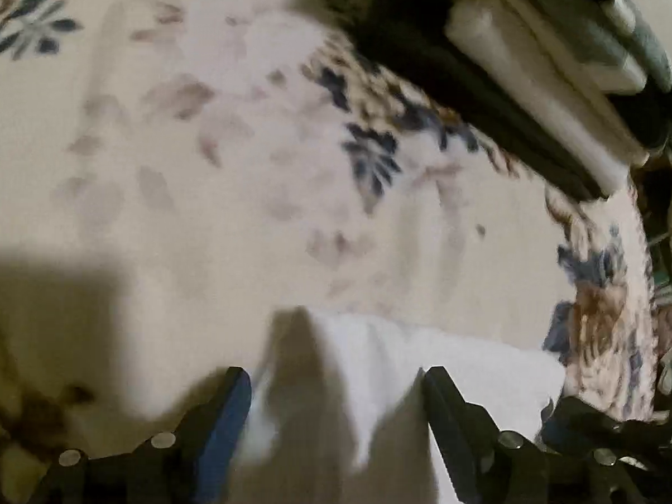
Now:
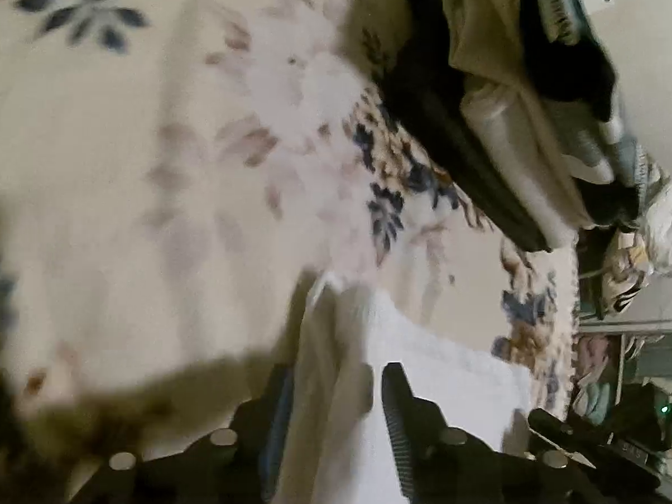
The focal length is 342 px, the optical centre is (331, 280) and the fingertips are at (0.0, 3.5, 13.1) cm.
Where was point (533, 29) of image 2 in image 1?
out of view
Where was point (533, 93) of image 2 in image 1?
out of view
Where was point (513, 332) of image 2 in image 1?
[579, 296]
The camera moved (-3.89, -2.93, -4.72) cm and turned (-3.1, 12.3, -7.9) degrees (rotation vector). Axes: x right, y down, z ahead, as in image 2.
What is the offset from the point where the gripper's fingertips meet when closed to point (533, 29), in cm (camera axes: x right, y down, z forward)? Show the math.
Match in image 1: out of view, so can't triangulate
Depth by eye: about 14.7 cm
Right of the camera: about 13.1 cm
Down from the camera: about -16.2 cm
Offset = (right, down, depth) - fingertips = (13.1, -16.2, 14.7) - (0.0, 3.5, 13.1) = (13.1, -19.7, 1.6) cm
Between the fingers? no
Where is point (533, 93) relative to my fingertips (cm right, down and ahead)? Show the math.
Match in image 1: out of view, so can't triangulate
Depth by eye: about 18.8 cm
Right of the camera: about 14.6 cm
Down from the camera: about -13.5 cm
Offset = (right, down, depth) - fingertips = (14.6, -13.5, 18.8) - (0.0, 3.5, 13.1) = (14.6, -17.0, 5.7) cm
Between the fingers? no
